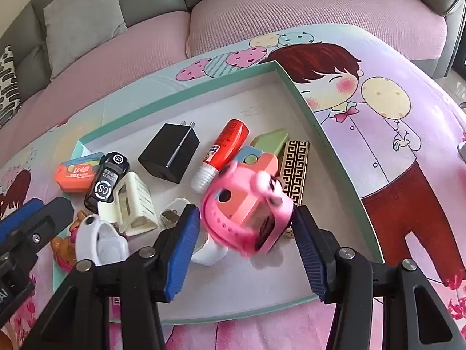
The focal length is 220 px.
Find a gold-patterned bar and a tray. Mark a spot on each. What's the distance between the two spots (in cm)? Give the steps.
Gold-patterned bar: at (295, 170), depth: about 17.0 cm
Tray: at (325, 151), depth: about 17.5 cm
Difference across the image: about 3.0 cm
Depth difference = 17.5 - 17.0 = 0.5 cm
Straight-line distance = sqrt(difference across the image^2 + depth difference^2) = sqrt(3.0^2 + 0.5^2) = 3.0 cm
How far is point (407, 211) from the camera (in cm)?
13.6
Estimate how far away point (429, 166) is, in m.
0.146
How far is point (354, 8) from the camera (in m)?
0.396
